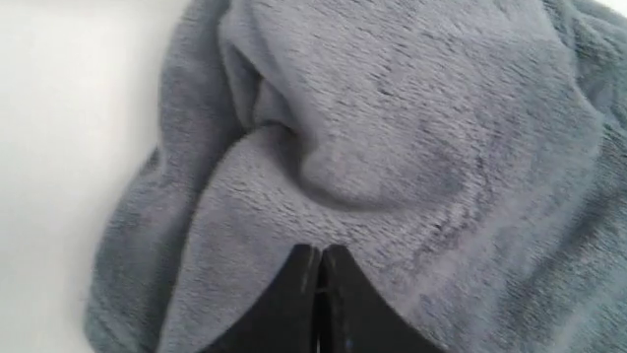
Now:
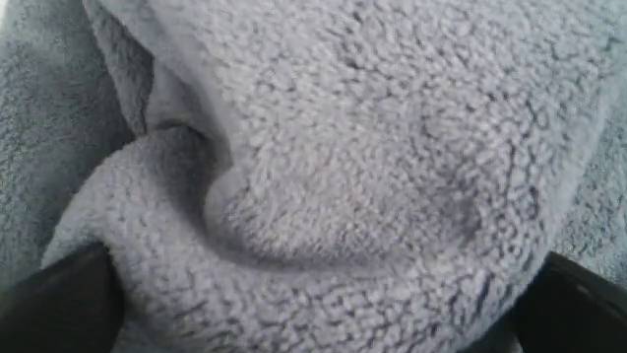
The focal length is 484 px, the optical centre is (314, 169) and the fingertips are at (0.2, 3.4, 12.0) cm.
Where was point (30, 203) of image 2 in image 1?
[190, 167]
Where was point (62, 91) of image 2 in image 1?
[203, 99]
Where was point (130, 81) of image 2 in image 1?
[244, 94]
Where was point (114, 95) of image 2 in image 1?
[232, 103]
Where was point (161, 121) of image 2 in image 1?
[263, 120]
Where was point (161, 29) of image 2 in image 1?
[276, 67]
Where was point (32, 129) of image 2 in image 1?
[188, 122]
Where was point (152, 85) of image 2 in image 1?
[257, 96]
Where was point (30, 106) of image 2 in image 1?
[186, 109]
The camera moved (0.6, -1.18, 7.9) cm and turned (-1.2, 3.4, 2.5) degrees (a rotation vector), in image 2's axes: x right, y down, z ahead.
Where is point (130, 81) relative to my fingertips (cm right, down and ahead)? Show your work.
Same point in image 1: (244, 94)
Lens distortion: small
Corrected for the turn = (244, 94) rotated by (1.2, -3.4, -2.5) degrees = (211, 87)
Shift in x = 211 - 130 = 81 px
Pixels from centre = 211 - 314 = -103 px
Depth = (focal length × move right - pixels from centre × move ahead) / shift = (484 × 0.6 - (-103) × 7.9) / 81 = (290.4 - (-813.7)) / 81 = 1104.1 / 81 = 13.6 cm
Right of the camera = (x - centre x) × depth / focal length = (130 - 314) × 13.6 / 484 = -5.2 cm
Down from the camera = (y - centre y) × depth / focal length = (81 - 169) × 13.6 / 484 = -2.5 cm
Offset = (right, down, depth) - fingertips = (-5.2, -2.5, 13.6) - (0.2, 3.4, 12.0) = (-5.4, -5.9, 1.6) cm
Between the fingers? no
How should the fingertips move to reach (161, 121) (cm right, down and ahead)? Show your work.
Same point in image 1: (263, 120)
Lens distortion: small
Corrected for the turn = (263, 120) rotated by (1.2, -3.4, -2.5) degrees = (231, 112)
Shift in x = 231 - 161 = 70 px
Pixels from centre = 231 - 314 = -83 px
Depth = (focal length × move right - pixels from centre × move ahead) / shift = (484 × 0.6 - (-83) × 7.9) / 70 = (290.4 - (-655.7)) / 70 = 946.1 / 70 = 13.5 cm
Right of the camera = (x - centre x) × depth / focal length = (161 - 314) × 13.5 / 484 = -4.3 cm
Down from the camera = (y - centre y) × depth / focal length = (121 - 169) × 13.5 / 484 = -1.3 cm
Offset = (right, down, depth) - fingertips = (-4.3, -1.3, 13.5) - (0.2, 3.4, 12.0) = (-4.5, -4.7, 1.5) cm
Between the fingers? no
